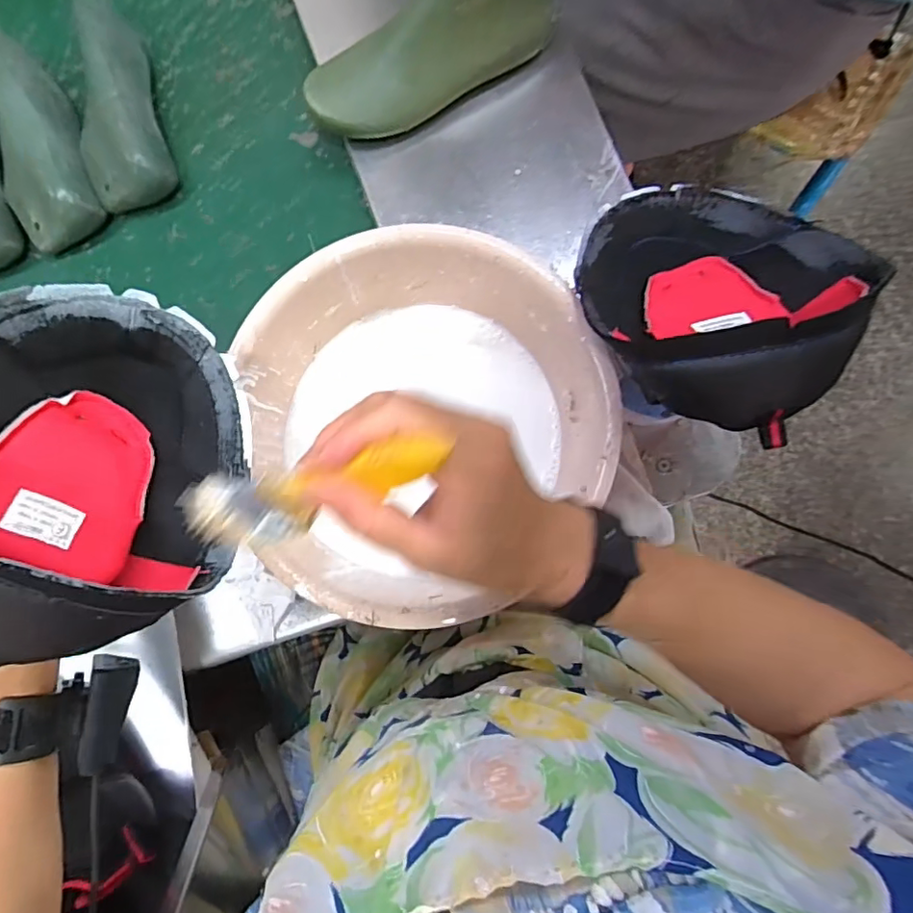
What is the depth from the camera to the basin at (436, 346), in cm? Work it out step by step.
Edges: (426, 225), (426, 628)
Physical size across the view ≈ 34.0 cm
Apparent size = 628 - 225 = 403 px
Focal length ≈ 560 px
Depth = focal length · physical size / apparent size = 560 · 34.0 / 403 = 47.2 cm
